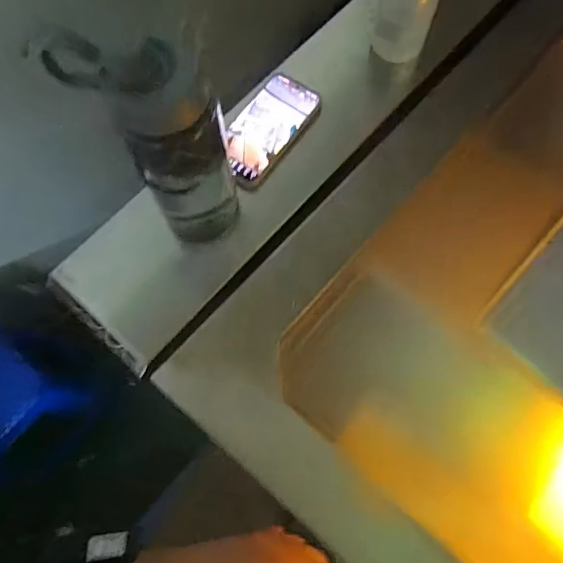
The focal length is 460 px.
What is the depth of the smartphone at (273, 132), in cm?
58.3
